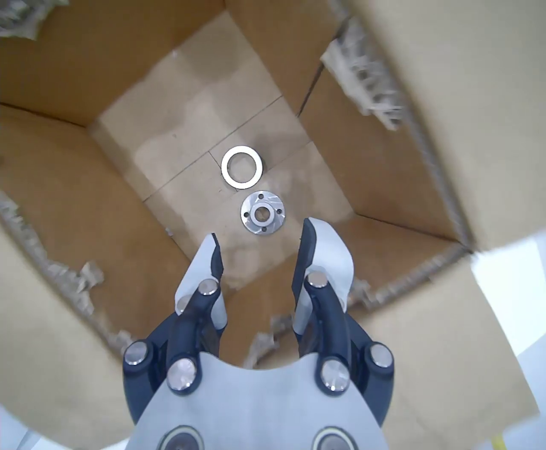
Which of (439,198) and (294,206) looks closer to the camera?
(439,198)

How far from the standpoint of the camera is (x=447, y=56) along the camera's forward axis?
0.313ft

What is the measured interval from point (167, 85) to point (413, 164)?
276 mm

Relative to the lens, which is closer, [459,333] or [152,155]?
[459,333]

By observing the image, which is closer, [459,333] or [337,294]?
[337,294]

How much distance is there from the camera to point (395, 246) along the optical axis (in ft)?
0.55

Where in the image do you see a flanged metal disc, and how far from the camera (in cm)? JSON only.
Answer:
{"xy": [262, 214], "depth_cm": 28.0}

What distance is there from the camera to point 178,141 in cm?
25.5

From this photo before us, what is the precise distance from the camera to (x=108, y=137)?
254 millimetres

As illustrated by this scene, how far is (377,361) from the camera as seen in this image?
0.220 ft

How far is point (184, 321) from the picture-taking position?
70 mm

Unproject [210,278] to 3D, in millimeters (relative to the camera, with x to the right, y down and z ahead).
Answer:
(-26, 24, 90)

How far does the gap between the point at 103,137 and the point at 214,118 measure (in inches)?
5.80

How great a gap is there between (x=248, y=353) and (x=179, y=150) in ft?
0.78

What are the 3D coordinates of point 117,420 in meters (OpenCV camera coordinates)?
(-0.113, 0.145, 0.140)

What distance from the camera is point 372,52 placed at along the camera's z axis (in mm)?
102

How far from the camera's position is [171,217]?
276mm

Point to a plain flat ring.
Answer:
(243, 167)
